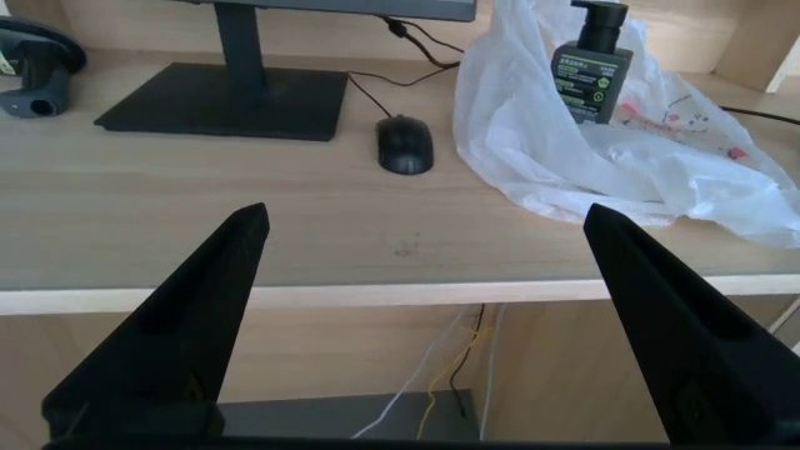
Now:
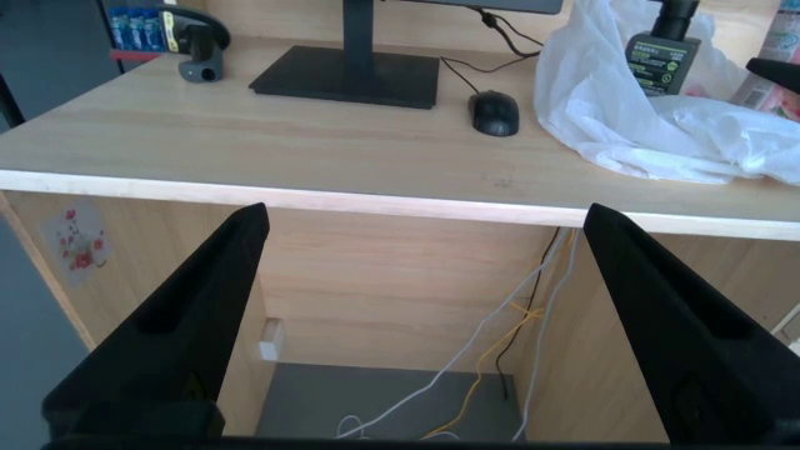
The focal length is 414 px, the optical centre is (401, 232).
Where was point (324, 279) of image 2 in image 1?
[254, 313]
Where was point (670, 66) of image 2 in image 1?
[601, 83]
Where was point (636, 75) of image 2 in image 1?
[565, 94]
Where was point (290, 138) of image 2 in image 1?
[134, 197]
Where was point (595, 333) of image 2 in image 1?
[545, 355]
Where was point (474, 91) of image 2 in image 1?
[384, 114]
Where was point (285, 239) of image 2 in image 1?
hidden
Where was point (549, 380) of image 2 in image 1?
[503, 400]
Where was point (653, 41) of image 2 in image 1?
[580, 54]
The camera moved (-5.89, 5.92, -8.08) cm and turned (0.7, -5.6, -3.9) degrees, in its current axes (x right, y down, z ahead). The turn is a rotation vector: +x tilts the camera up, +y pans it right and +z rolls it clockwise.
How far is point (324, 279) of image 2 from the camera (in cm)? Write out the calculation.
Match in image 1: (254, 313)
Lens distortion: small
Corrected for the turn = (254, 313) rotated by (-0.7, 5.6, 3.9) degrees = (293, 307)
Parallax in x = 293 - 324 = -31 px
Pixels from centre = 293 - 401 = -108 px
Depth = (focal length * move right - pixels from centre * move ahead) / parallax = (414 * (-5.89) - (-108) * (-8.08)) / (-31) = (-2438.46 - 872.64) / (-31) = -3311.1 / (-31) = 106.8 cm
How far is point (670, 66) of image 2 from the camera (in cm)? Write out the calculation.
Match in image 1: (601, 83)
Lens distortion: small
Corrected for the turn = (601, 83) rotated by (-0.7, 5.6, 3.9) degrees = (663, 97)
Parallax in y = 97 - 66 = 31 px
Pixels from centre = 97 - 232 = -135 px
Depth = (focal length * move down - pixels from centre * move ahead) / parallax = (414 * 5.92 - (-135) * (-8.08)) / 31 = (2450.88 - 1090.8) / 31 = 1360.08 / 31 = 43.9 cm
